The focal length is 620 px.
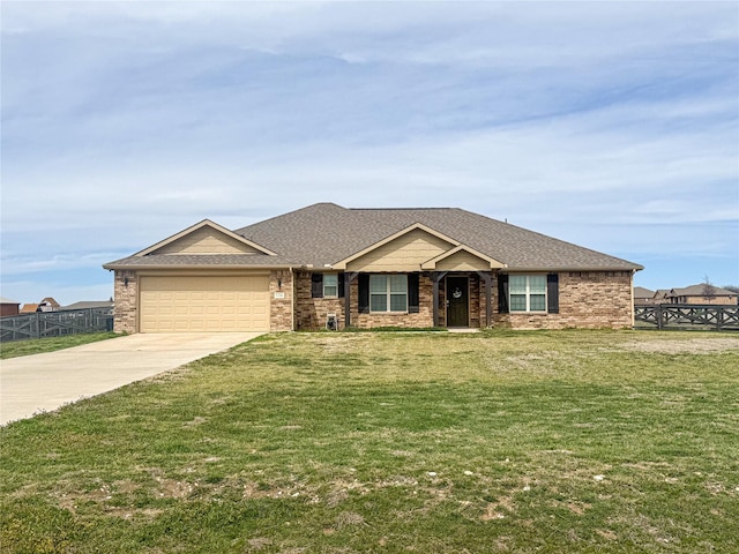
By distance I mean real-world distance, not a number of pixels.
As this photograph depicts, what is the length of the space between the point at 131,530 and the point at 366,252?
18.9 metres

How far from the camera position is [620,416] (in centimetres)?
766

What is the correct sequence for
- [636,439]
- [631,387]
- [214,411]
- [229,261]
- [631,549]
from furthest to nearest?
[229,261]
[631,387]
[214,411]
[636,439]
[631,549]

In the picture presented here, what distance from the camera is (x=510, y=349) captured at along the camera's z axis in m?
16.1

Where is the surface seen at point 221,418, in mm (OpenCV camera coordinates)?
(-1855, 1768, 7719)

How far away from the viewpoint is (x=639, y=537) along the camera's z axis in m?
4.14

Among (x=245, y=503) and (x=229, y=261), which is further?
(x=229, y=261)

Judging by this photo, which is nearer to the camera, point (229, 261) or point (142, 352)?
point (142, 352)

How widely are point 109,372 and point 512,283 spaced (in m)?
15.9

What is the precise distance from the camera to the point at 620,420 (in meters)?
7.40

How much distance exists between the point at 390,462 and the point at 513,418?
2497 millimetres

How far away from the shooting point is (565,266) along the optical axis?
23.5 m

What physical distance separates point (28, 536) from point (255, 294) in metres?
18.8

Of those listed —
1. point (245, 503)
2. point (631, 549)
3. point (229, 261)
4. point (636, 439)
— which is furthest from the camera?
point (229, 261)

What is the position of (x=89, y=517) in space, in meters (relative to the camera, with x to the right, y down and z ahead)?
(-2.05, 1.77, 4.53)

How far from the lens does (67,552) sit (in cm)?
404

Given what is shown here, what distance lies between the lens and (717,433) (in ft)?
21.9

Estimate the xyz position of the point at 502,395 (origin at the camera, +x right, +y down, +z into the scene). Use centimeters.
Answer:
(201, 178, 929)

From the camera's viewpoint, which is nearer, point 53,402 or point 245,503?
point 245,503

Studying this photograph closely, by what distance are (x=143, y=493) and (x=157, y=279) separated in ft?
62.2

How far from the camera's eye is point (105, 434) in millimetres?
6879

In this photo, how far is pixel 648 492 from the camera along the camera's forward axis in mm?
4902

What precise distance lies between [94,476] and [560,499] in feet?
12.9
